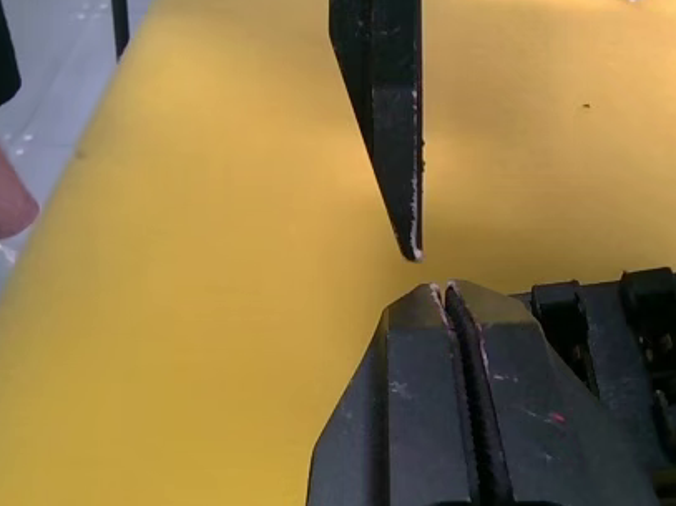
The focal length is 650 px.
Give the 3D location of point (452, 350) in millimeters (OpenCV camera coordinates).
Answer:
(13, 11, 71)

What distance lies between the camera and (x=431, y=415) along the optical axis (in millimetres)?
63

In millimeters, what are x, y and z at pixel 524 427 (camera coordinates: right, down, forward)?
(18, 17, 62)

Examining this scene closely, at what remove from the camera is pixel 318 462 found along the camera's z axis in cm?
6.3

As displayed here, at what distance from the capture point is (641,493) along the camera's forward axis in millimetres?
58

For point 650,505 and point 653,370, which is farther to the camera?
point 653,370

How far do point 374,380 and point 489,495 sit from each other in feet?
0.054

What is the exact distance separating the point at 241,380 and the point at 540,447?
0.077m

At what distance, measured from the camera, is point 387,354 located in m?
0.070

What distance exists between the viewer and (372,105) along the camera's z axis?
0.113 metres

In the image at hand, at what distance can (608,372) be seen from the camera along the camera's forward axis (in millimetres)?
98

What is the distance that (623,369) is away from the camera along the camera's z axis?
0.098 metres

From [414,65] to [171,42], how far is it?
0.122 m

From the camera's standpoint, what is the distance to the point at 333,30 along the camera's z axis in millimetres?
119

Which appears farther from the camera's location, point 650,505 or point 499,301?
point 499,301

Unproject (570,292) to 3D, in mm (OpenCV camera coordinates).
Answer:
(39, 7, 107)

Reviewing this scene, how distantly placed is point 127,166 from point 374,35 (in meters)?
0.087

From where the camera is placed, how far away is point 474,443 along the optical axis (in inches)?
2.49

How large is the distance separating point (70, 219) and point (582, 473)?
0.449ft

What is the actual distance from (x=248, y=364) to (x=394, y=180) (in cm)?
4.6
